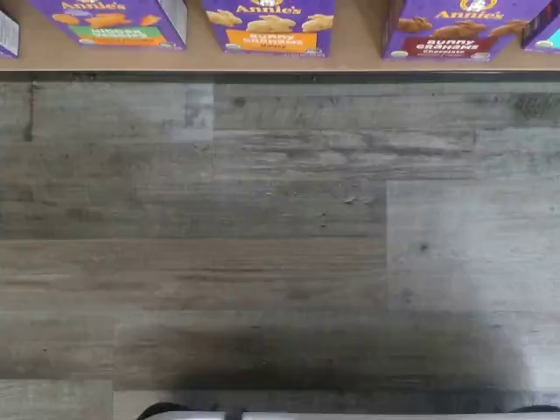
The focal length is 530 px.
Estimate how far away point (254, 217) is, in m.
0.759
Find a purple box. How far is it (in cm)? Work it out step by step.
Pixel: (440, 30)
Edges: (385, 30), (522, 30)
Apparent size = 522 - 385 = 137 px
True size: about 15.0 cm
Distance = focal length * true size / apparent size = 530 * 15.0 / 137 = 58.0 cm
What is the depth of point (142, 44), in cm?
67.9
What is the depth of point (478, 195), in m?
0.749
